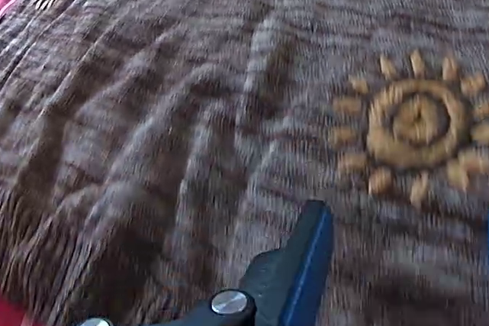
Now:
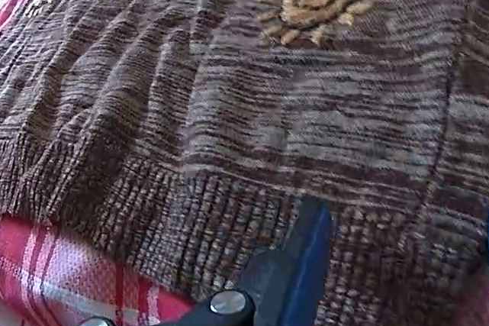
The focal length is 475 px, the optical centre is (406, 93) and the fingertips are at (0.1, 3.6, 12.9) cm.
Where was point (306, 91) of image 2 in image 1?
[398, 273]
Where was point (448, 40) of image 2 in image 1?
out of view
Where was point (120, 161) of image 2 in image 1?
[138, 288]
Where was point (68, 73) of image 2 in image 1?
[73, 120]
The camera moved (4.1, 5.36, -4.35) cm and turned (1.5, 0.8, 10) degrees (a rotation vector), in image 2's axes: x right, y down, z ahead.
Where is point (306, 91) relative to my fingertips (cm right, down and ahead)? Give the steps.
Same point in image 1: (398, 273)
Lens distortion: small
Corrected for the turn = (398, 273) rotated by (-1.5, -0.8, -10) degrees = (424, 286)
Parallax in y = 286 - 91 = 195 px
Pixels from centre = 286 - 93 = 193 px
Depth = (focal length * move down - pixels from centre * move ahead) / parallax = (475 * 5.36 - 193 * (-4.35)) / 195 = (2546 - (-839.55)) / 195 = 3385.55 / 195 = 17.4 cm
Right of the camera = (x - centre x) * depth / focal length = (306 - 406) * 17.4 / 475 = -3.7 cm
Down from the camera = (y - centre y) * depth / focal length = (91 - 93) * 17.4 / 475 = -0.1 cm
From the fingertips = (right, down, depth) - fingertips = (-3.7, -0.1, 17.4) - (0.1, 3.6, 12.9) = (-3.8, -3.7, 4.5) cm
Between the fingers? no
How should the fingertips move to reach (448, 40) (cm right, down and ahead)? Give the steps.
Same point in image 1: out of view, so can't triangulate
Depth by eye: about 16.0 cm
Right of the camera = (x - centre x) * depth / focal length = (448 - 406) * 16.0 / 475 = 1.4 cm
Down from the camera = (y - centre y) * depth / focal length = (40 - 93) * 16.0 / 475 = -1.8 cm
From the fingertips = (right, down, depth) - fingertips = (1.4, -1.8, 16.0) - (0.1, 3.6, 12.9) = (1.3, -5.4, 3.1) cm
Between the fingers? no
